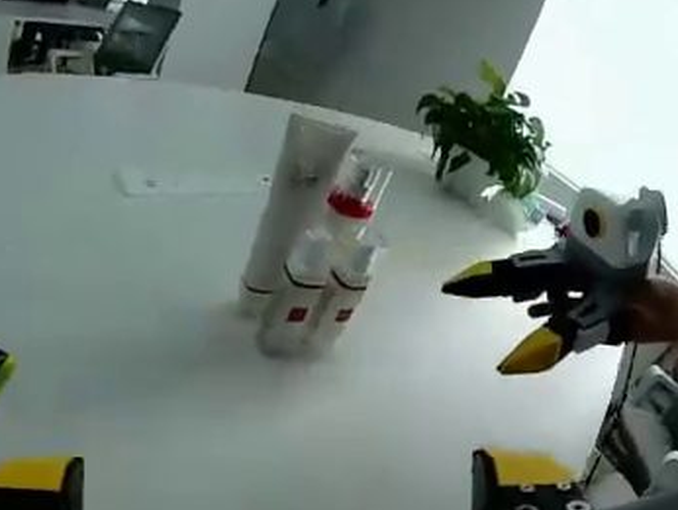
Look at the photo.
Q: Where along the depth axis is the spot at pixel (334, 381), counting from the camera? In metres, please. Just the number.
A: 0.35
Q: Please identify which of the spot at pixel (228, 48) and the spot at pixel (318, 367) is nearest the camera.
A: spot at pixel (318, 367)
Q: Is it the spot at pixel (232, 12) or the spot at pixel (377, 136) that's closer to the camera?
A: spot at pixel (377, 136)
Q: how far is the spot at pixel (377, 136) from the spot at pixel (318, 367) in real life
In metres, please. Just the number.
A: 1.09
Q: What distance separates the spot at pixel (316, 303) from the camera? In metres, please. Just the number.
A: 0.33
